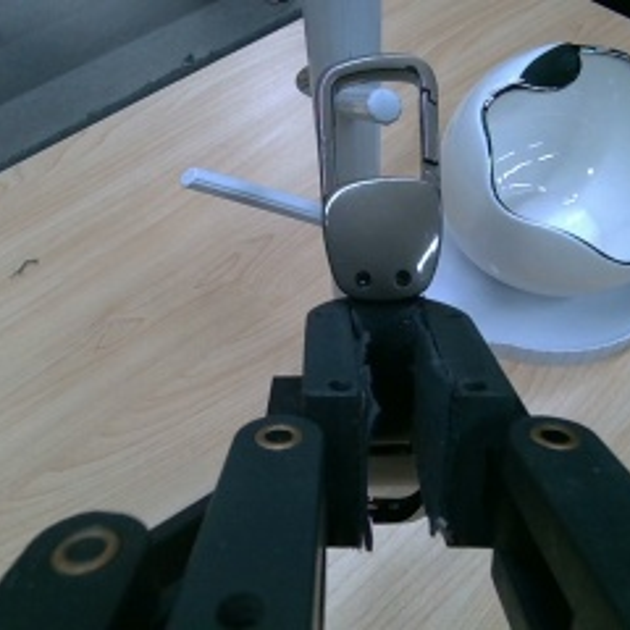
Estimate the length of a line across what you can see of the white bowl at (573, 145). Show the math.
Physical size: about 12.4 cm
Edge pixels: (572, 45), (572, 295)
Size in pixels = 295 - 45 = 250 px
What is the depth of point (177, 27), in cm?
165.5
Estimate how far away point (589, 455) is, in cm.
6.8
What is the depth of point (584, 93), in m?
0.320
